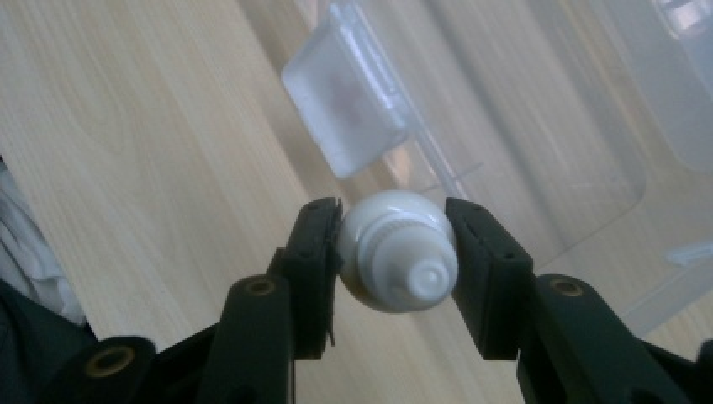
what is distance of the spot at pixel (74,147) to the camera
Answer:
Roughly 9.1 in.
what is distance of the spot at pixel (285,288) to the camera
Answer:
Roughly 2.7 in.
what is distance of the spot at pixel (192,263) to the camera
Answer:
Roughly 9.3 in.
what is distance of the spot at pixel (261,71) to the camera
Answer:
Roughly 9.8 in.
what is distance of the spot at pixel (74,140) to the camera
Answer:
Roughly 9.2 in.
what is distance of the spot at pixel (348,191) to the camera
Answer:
Roughly 9.9 in.
